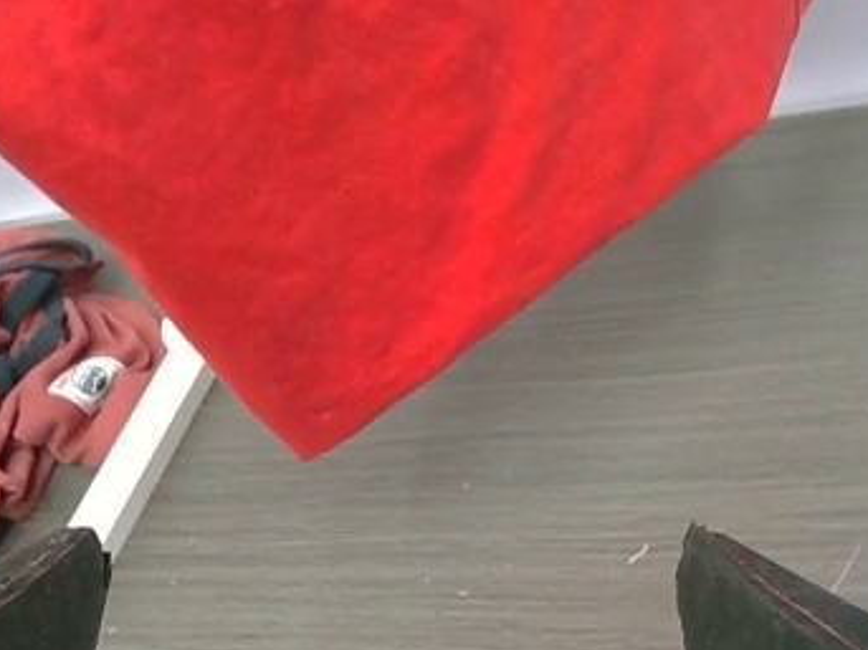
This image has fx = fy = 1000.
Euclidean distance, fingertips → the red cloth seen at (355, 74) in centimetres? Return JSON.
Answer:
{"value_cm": 21.0}
